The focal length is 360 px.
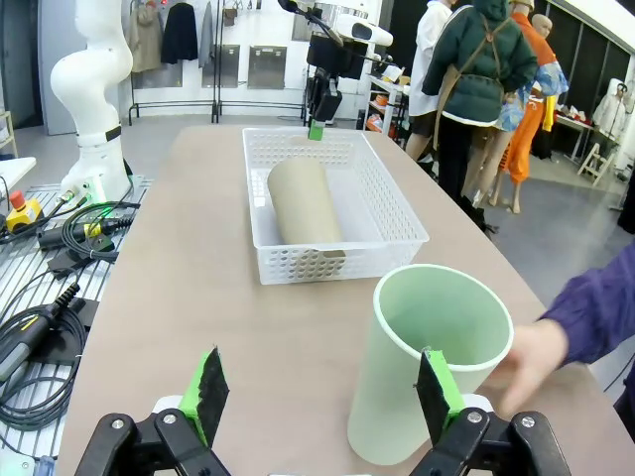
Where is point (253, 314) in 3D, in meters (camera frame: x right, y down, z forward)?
(-0.076, 0.074, 0.391)

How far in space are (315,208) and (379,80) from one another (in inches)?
114.70

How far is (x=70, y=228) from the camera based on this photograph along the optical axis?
2.106 feet

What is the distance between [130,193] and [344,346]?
71.2cm

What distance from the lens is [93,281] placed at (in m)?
0.583

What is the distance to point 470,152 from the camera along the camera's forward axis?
82.44 inches

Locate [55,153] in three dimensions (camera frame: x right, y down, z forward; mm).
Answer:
(-2604, -927, 2745)

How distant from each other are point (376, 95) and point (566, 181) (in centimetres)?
263.1

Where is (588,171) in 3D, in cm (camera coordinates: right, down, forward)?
(384.1, -111.2, 410.3)

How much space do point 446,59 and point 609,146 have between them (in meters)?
4.308

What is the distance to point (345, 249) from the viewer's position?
1.303 ft

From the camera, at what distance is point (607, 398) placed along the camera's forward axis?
0.314m

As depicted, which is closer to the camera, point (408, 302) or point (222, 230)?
point (408, 302)

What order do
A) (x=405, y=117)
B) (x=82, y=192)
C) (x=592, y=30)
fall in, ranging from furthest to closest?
(x=592, y=30) → (x=405, y=117) → (x=82, y=192)

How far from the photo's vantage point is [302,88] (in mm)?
3753

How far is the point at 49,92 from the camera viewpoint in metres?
2.799

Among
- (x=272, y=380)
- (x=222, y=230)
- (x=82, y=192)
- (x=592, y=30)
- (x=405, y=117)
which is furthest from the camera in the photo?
(x=592, y=30)

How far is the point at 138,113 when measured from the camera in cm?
356.1

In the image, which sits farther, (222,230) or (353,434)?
(222,230)

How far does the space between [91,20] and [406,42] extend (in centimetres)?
386.9

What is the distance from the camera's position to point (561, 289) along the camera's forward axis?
193.8 centimetres

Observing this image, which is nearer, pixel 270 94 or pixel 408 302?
pixel 408 302

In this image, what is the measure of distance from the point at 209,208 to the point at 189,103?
12.107 ft
